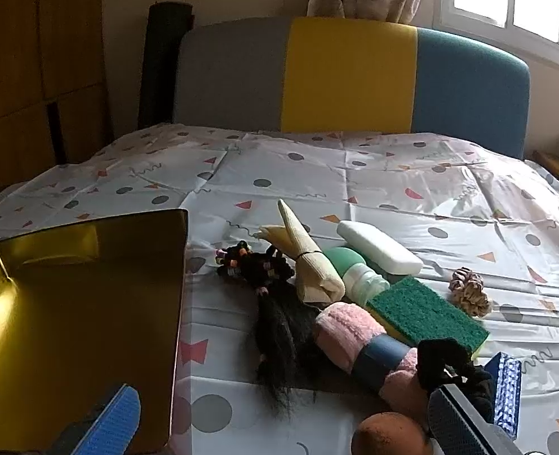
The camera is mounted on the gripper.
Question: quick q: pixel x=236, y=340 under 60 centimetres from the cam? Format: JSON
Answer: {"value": true}

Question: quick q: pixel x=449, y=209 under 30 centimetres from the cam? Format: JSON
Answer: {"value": false}

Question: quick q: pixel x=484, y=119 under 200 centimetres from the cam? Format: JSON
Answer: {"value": true}

